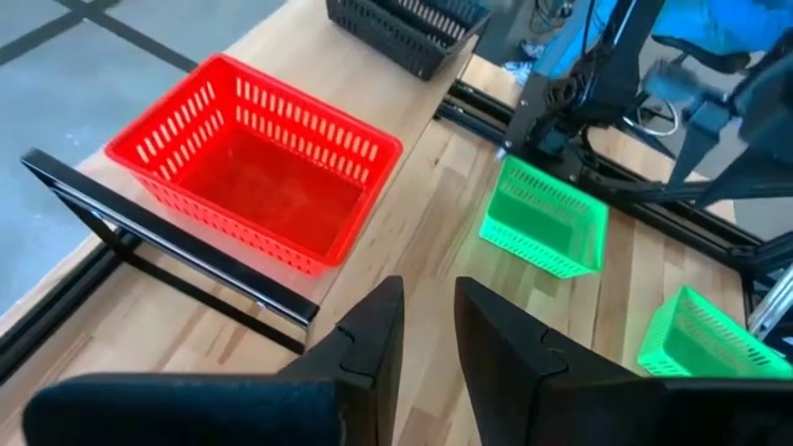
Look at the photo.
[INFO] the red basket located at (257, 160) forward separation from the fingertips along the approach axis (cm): 23
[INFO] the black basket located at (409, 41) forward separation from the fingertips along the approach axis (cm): 33
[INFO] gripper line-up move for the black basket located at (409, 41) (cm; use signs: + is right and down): 0, -9
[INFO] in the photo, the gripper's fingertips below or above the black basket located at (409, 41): below
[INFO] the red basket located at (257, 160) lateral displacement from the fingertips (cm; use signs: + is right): -13
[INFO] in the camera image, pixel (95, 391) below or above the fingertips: below
